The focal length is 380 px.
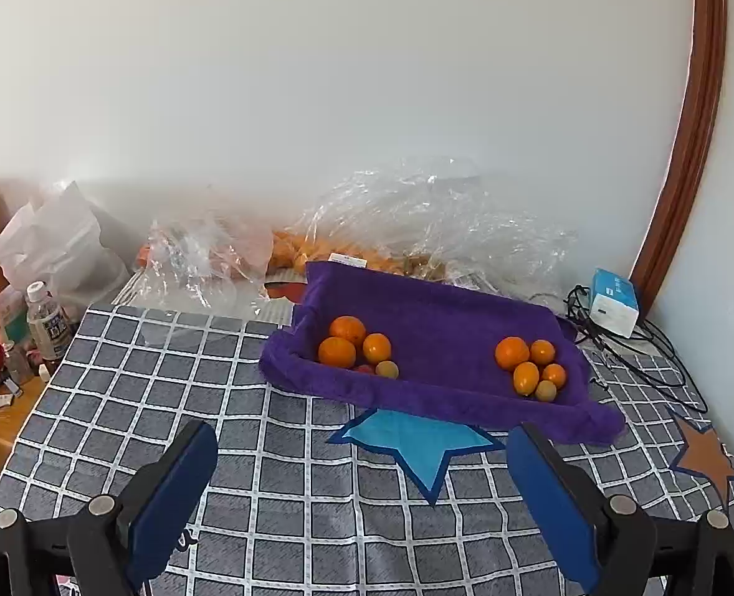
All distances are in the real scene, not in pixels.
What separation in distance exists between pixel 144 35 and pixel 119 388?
556 mm

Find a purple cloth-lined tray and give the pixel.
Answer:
(443, 323)

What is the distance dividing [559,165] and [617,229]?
0.204 metres

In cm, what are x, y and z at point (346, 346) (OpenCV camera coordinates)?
(-2.1, 5.1, 39.9)

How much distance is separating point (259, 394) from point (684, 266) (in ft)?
2.639

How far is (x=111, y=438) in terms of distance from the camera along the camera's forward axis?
0.905ft

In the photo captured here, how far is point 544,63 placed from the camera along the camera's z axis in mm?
501

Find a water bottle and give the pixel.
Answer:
[48, 320]

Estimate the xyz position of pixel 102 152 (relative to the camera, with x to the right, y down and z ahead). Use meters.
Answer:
(-0.478, -0.273, 0.540)

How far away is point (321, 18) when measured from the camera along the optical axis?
467 mm

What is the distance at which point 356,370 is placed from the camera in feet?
1.191

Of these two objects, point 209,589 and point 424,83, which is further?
point 424,83

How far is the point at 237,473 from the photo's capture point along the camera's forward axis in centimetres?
28.2

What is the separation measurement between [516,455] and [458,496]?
0.229m

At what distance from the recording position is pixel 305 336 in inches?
15.74

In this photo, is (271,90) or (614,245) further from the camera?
(614,245)

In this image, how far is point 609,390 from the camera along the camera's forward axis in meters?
0.424

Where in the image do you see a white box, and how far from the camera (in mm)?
[612,301], 555 mm

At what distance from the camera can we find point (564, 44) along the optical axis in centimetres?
47.9

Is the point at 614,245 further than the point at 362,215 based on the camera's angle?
Yes
